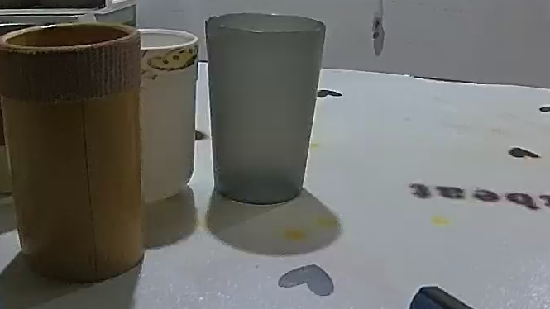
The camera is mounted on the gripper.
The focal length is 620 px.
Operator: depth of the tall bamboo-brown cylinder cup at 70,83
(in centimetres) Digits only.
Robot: 26.5
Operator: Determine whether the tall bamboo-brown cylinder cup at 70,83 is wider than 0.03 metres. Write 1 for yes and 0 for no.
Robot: 1
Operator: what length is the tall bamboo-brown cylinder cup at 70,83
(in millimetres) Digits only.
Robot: 132
